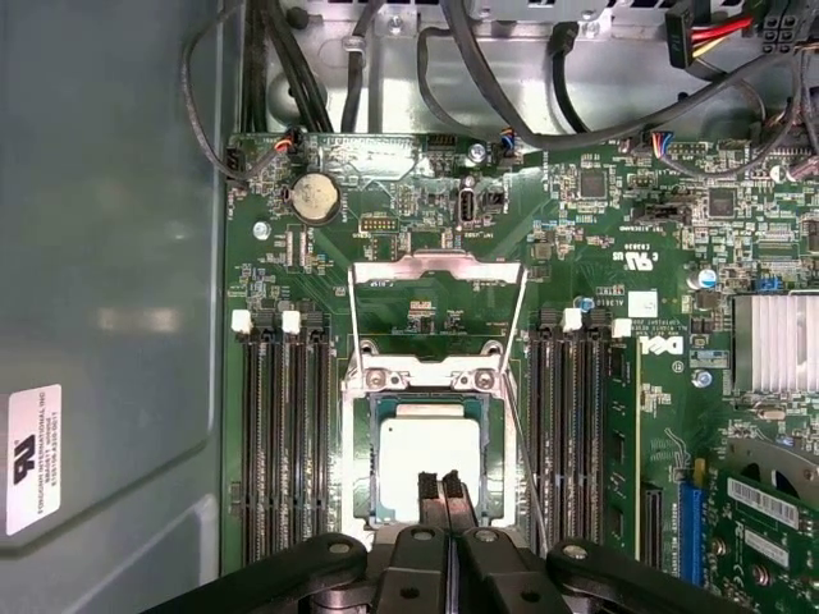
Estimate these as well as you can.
**Question:** Before I pick it up, is the coin battery @ (315,196) wider than 4 centimeters? Yes or no?
**Answer:** No

**Question:** distance from camera to the green circuit board @ (582,255)?
**Answer:** 22.9 centimeters

**Question:** distance from the cpu @ (428,447) to the coin battery @ (315,196)?
**Answer:** 12.0 centimeters

